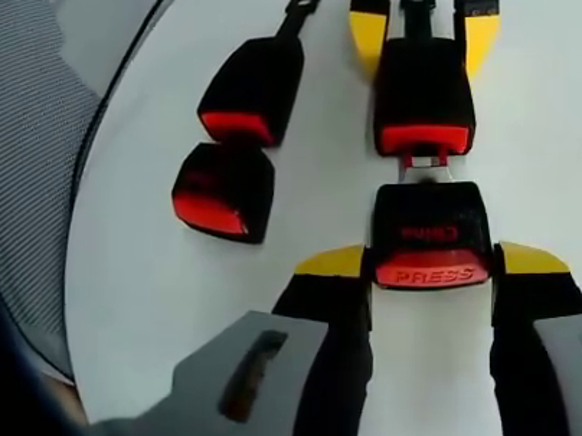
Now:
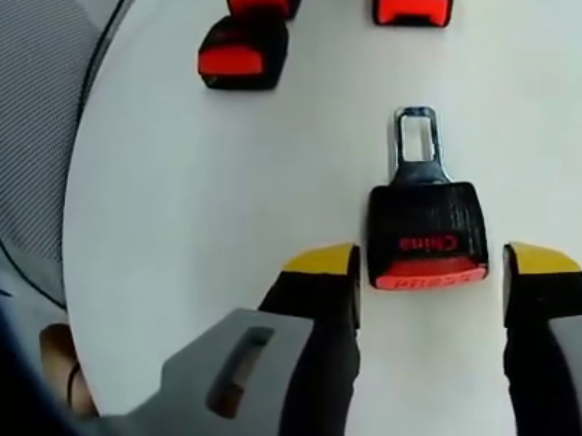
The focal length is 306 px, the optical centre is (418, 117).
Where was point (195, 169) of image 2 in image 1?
[187, 314]
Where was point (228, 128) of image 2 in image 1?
[216, 278]
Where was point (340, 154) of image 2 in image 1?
hidden
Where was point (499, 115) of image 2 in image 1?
hidden
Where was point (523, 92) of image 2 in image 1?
[557, 234]
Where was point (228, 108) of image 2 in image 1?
[214, 253]
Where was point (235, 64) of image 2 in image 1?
[212, 218]
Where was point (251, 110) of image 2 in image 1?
[239, 260]
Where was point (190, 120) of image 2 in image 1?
[177, 257]
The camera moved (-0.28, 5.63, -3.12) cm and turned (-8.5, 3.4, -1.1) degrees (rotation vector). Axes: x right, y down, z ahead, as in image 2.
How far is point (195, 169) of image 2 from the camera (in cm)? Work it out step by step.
Match in image 1: (187, 314)
Lens distortion: too large to triangulate
Depth by eye: about 13.7 cm
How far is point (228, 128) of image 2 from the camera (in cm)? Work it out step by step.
Match in image 1: (216, 278)
Lens distortion: too large to triangulate
Depth by eye: about 15.1 cm
